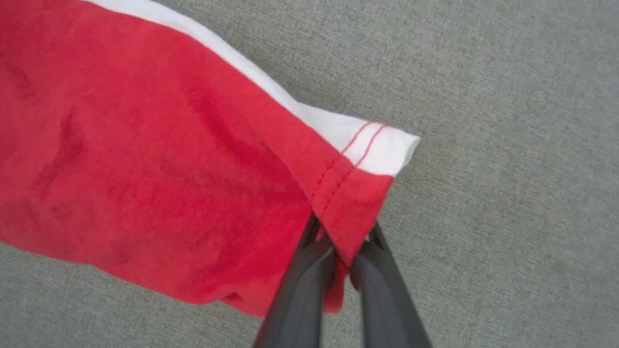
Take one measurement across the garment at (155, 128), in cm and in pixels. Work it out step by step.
Physical size ~ 14.2 cm
Endpoints: (104, 271), (194, 22)
Size in pixels = sqrt((194 - 104)**2 + (271 - 22)**2) = 265 px
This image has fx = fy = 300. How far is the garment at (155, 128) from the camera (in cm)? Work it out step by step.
Distance from the camera = focal length * physical size / size in pixels = 300 * 14.2 / 265 = 16.1 cm
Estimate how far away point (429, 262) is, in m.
0.167
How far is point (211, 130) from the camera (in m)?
0.153
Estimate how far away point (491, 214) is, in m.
0.172
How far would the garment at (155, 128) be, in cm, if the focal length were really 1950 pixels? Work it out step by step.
Distance from the camera = focal length * physical size / size in pixels = 1950 * 14.2 / 265 = 104.5 cm
